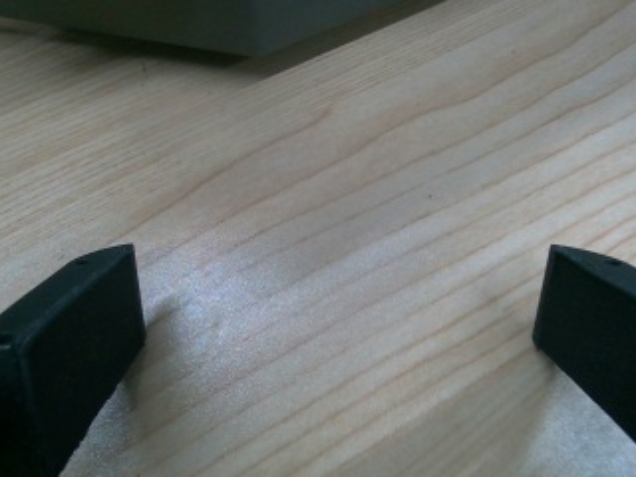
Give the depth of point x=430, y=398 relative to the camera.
10.7 centimetres.

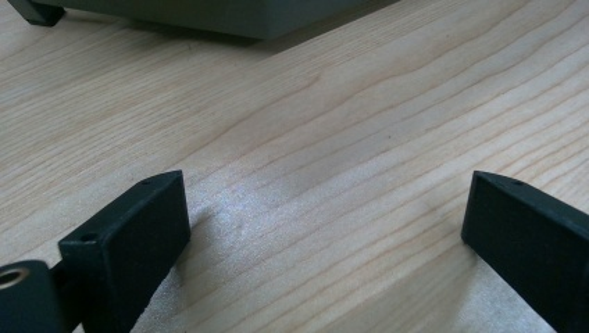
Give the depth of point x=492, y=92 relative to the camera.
13.9 centimetres.

